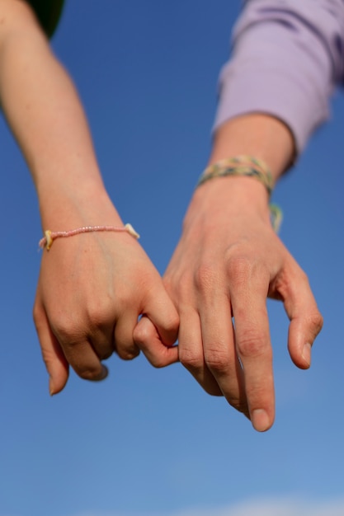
When you look at this photo, can you tell me which of the two, point (7, 38) or point (113, 273), is positioned farther away from the camera that took it? -> Farther: point (7, 38)
How far is point (7, 38) away from the pink and white beaded bracelet at pixel (82, 230)? -> roughly 7.6 inches
Please estimate how far point (198, 358) lies from point (113, 273). -> approx 2.9 inches
distance camera the pink and white beaded bracelet at pixel (82, 230) -> Around 24.3 inches.
Could you estimate how far point (198, 358) is from the camera? -> Its depth is about 23.0 inches.
How far does point (301, 340) lie from the point of view of this shot? -> Estimated at 22.5 inches.
